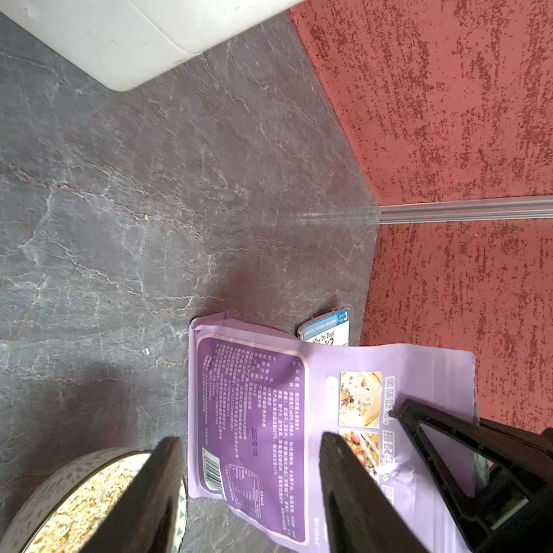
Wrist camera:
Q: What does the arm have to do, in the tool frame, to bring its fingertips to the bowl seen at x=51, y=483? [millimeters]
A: In the gripper's own frame, the offset from the fingertips to the bowl seen at x=51, y=483 is 110 mm left, 85 mm down and 42 mm forward.
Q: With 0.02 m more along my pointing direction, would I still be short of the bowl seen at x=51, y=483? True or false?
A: true
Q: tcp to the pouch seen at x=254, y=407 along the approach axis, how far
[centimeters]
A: That'd be 11.5 cm.
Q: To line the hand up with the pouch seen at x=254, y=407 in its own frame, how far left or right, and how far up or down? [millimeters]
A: The gripper should go 2 mm right and 113 mm down.
